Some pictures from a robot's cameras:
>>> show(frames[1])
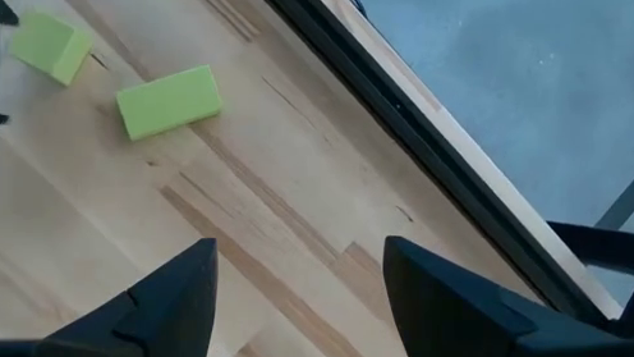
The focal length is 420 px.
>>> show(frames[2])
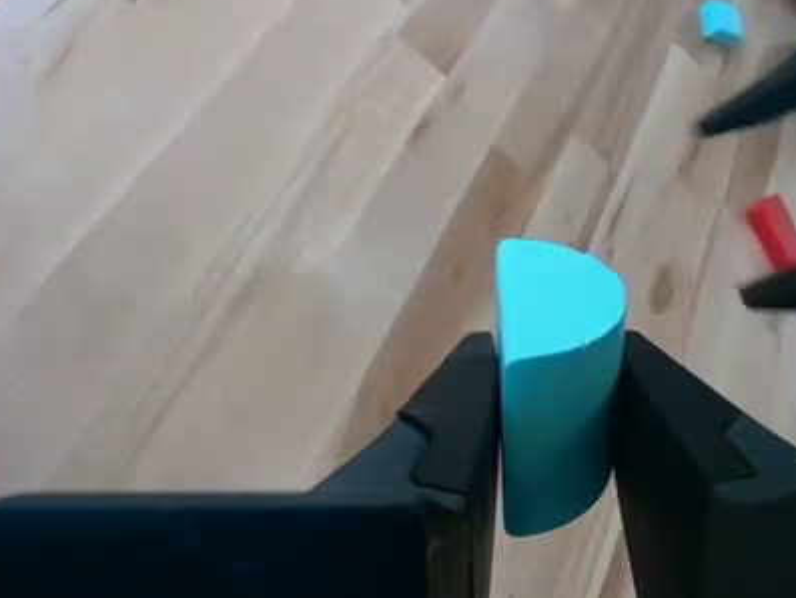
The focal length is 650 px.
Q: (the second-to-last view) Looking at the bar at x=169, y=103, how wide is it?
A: ~31 millimetres
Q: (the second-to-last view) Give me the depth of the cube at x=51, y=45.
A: ~232 millimetres
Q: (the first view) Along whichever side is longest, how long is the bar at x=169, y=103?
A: ~60 millimetres
